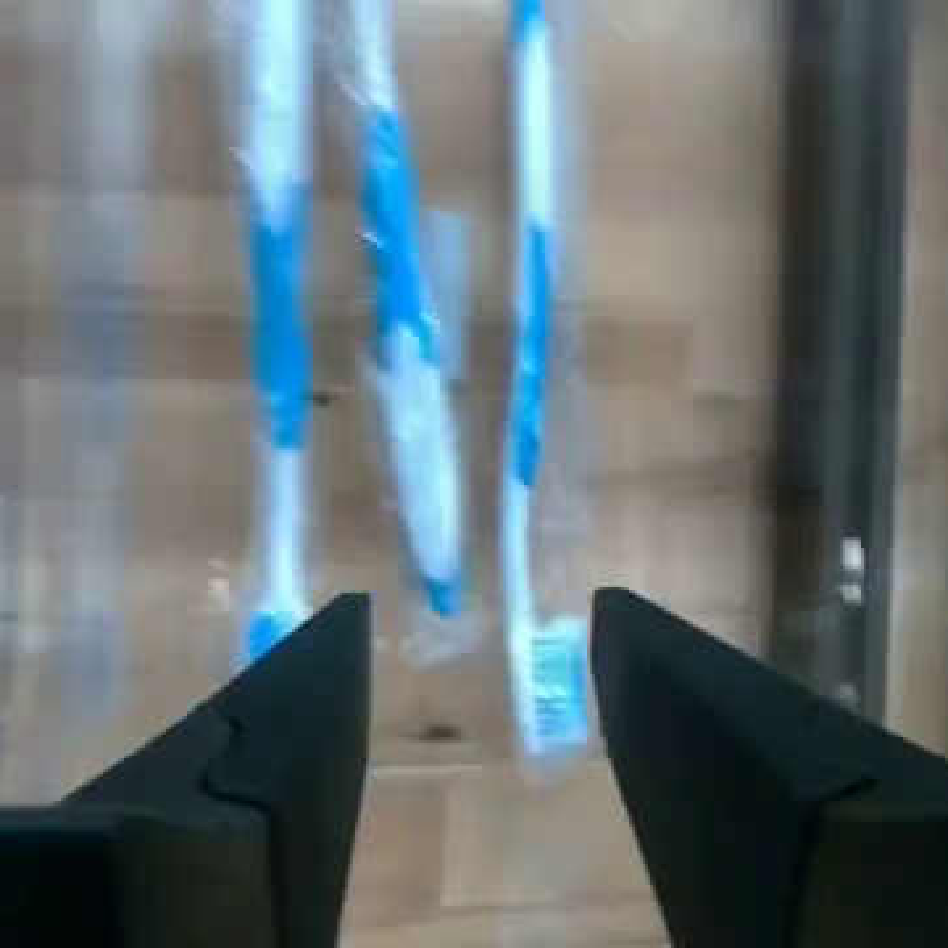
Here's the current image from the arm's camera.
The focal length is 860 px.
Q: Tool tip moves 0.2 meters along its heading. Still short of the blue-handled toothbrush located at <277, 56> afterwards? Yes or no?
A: no
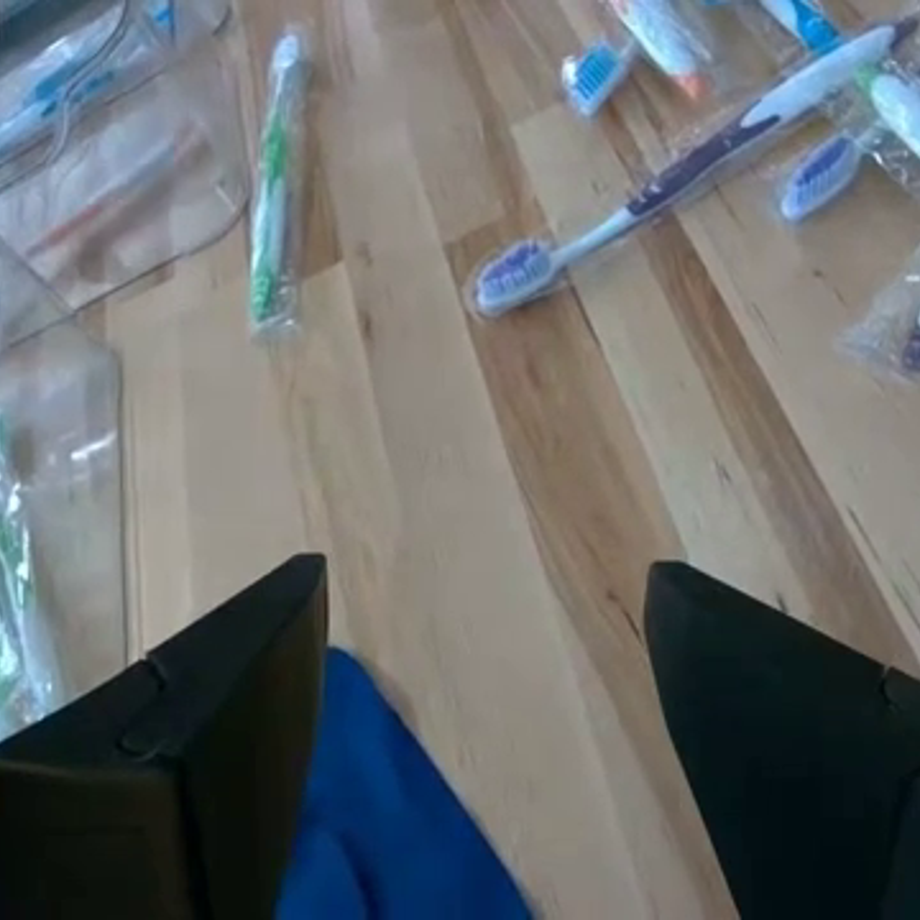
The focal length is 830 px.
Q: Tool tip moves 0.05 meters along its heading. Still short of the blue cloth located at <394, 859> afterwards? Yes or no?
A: yes
